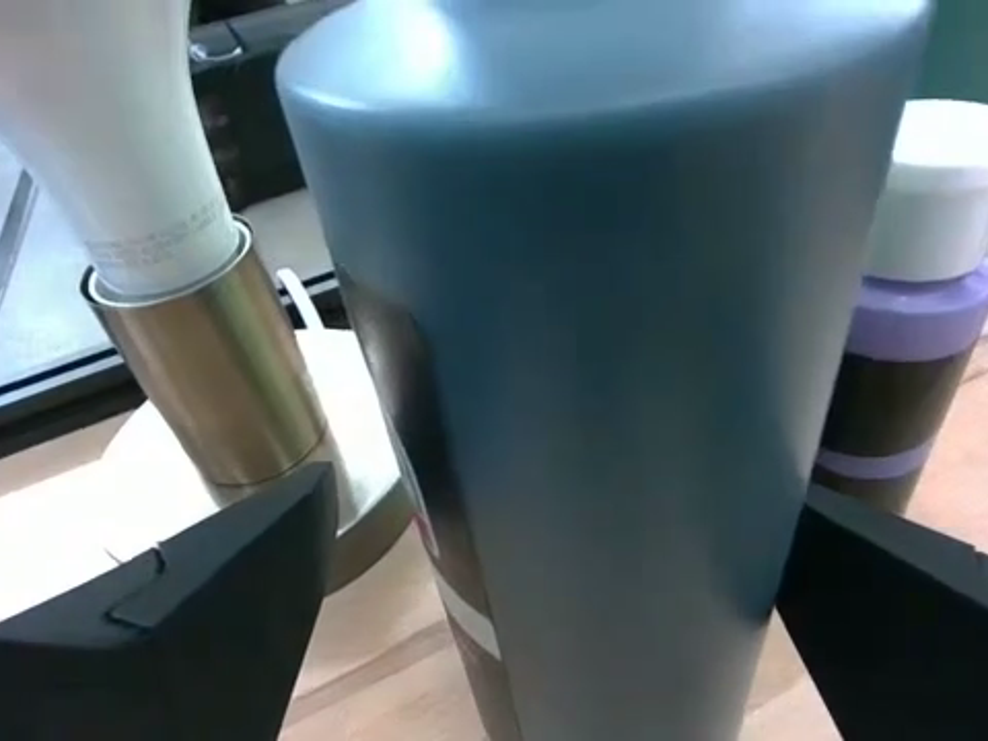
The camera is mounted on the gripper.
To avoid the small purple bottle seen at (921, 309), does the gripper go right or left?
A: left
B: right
A: left
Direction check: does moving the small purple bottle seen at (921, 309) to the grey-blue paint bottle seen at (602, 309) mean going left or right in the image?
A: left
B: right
A: left
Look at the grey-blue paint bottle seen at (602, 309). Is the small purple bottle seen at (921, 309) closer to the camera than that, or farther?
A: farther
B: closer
A: farther
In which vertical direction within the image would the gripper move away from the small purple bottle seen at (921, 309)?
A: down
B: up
A: down
